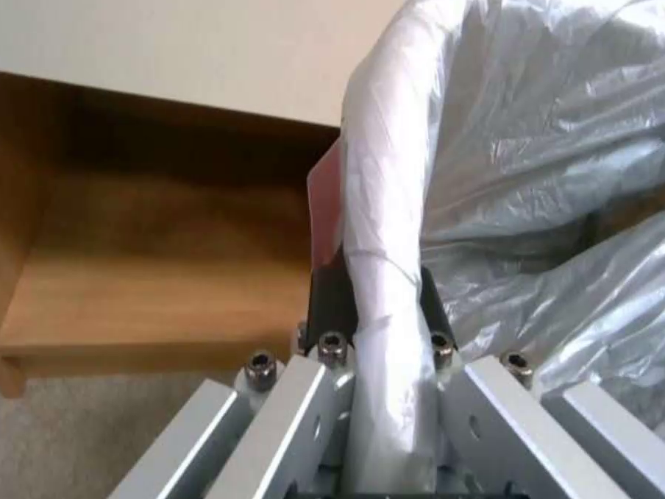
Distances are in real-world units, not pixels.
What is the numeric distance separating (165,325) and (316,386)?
33.8 centimetres

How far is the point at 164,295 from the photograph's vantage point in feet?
1.292

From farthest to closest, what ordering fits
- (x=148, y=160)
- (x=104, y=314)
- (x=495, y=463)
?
1. (x=148, y=160)
2. (x=104, y=314)
3. (x=495, y=463)

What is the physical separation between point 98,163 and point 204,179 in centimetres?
13.2

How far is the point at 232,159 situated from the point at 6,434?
348 mm

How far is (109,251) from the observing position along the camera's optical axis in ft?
1.327

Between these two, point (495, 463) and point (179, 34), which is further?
point (179, 34)

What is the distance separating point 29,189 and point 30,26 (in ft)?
0.823

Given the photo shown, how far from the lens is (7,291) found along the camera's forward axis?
339mm

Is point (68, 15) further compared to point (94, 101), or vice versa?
point (94, 101)

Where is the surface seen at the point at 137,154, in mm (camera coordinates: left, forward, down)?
(267, 496, -98)

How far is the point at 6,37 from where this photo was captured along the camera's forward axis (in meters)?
0.187

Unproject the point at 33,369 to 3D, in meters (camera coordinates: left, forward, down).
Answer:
(0.306, 0.368, 0.093)

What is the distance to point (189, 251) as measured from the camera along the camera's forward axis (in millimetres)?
434

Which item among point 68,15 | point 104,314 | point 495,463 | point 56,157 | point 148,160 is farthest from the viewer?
point 148,160

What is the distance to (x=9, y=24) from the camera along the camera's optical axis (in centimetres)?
18.4

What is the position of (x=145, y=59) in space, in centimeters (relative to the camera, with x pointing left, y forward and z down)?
(10.7, 20.6, -8.1)

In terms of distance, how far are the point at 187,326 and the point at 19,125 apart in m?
0.218

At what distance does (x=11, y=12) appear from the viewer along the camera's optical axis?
0.182 m

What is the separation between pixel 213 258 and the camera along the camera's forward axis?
43.9 centimetres

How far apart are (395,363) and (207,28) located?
180mm

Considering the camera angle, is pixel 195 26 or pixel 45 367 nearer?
pixel 195 26

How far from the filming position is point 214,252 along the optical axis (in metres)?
0.445
